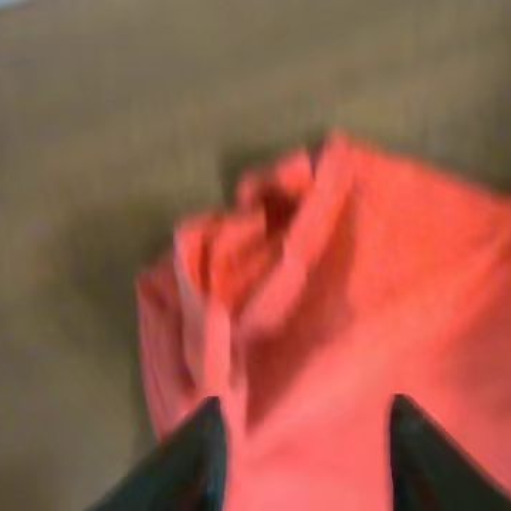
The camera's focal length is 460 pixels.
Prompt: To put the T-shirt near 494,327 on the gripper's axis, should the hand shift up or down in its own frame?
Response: Move the gripper down.

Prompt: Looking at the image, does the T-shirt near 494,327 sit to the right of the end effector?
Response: Yes.

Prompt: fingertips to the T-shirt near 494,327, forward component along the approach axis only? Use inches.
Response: Something like 5.7 inches.

